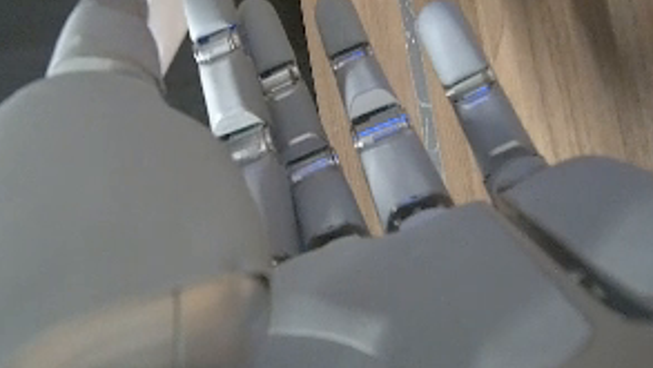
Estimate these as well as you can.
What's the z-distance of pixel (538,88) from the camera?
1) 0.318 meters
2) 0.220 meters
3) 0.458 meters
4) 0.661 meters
2)
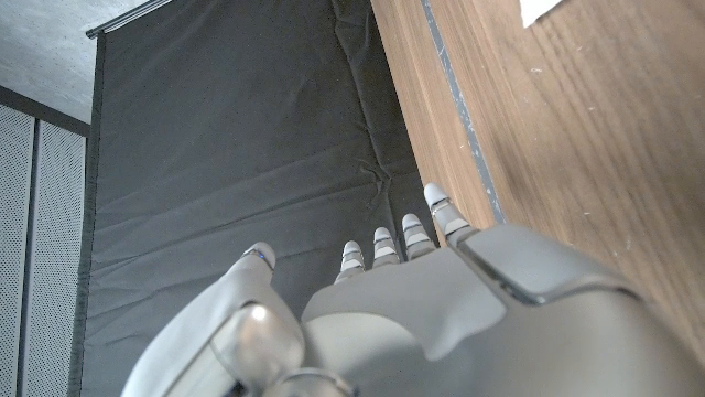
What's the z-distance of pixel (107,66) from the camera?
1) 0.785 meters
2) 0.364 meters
1)
